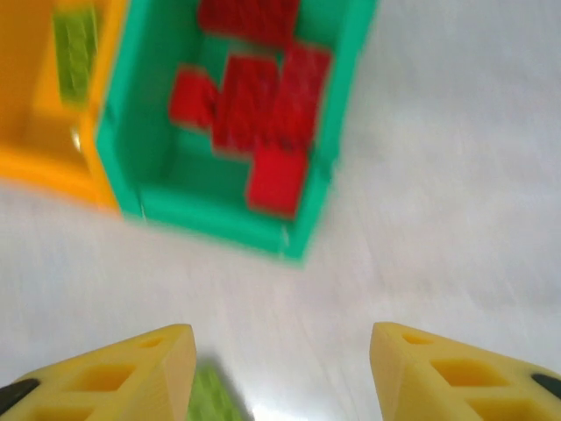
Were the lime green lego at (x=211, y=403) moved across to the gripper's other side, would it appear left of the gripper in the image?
no
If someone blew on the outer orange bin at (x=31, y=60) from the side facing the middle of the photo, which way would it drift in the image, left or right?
left
